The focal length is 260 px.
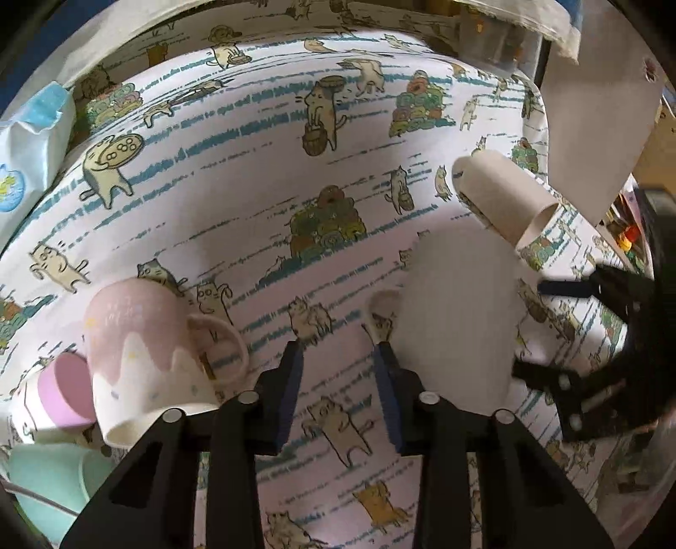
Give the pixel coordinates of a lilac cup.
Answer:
[64,392]

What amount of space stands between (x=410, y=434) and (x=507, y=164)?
0.943ft

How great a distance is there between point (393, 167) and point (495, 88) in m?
0.189

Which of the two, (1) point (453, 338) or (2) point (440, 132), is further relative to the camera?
(2) point (440, 132)

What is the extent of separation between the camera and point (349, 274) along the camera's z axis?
0.710ft

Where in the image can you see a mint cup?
(55, 481)

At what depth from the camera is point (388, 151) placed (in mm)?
205

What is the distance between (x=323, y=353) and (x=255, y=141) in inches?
5.77

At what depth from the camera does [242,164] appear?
13.6 cm

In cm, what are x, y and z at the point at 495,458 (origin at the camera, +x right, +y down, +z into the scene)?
(4.4, 4.9, 4.9)

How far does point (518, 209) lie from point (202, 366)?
29.9 cm

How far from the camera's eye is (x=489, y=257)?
0.419 feet

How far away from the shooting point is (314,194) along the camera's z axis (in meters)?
0.198

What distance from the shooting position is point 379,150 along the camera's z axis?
0.197 m

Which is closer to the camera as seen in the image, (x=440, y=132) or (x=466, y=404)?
(x=466, y=404)

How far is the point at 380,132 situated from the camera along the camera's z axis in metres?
0.179

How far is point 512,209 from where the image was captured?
210mm

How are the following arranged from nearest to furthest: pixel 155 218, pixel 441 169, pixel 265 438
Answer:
pixel 265 438
pixel 155 218
pixel 441 169

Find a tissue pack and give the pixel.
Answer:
(29, 143)

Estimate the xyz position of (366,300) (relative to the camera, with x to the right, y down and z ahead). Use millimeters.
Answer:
(23, 14, 203)
